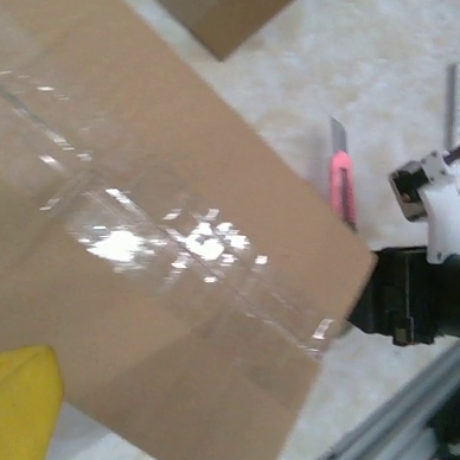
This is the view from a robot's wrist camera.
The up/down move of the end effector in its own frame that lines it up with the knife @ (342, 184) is 4.0 in down.
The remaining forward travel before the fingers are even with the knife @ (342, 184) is 12.6 in.
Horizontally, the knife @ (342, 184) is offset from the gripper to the right.
